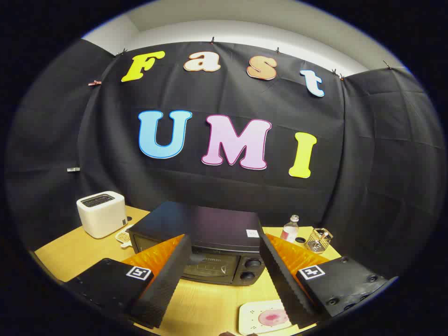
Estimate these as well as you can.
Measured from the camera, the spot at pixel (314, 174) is 33.5 inches away.
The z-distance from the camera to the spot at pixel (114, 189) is 31.9 inches.
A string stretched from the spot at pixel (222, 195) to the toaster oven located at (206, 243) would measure 21.7 inches.
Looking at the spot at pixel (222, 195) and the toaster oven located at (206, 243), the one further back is the spot at pixel (222, 195).
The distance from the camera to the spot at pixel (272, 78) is 29.9 inches.
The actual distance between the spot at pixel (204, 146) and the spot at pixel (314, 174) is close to 27.5 inches.
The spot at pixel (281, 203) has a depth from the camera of 33.8 inches.
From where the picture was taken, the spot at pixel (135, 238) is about 10.9 inches away.
